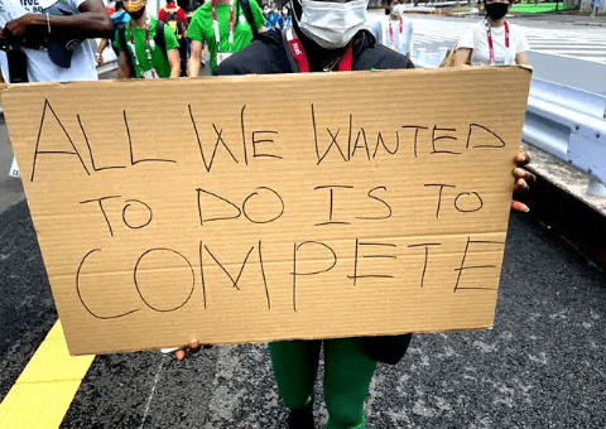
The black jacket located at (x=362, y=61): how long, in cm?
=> 70
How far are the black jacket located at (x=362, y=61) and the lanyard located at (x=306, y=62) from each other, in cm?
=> 11
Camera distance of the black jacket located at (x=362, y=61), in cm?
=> 160
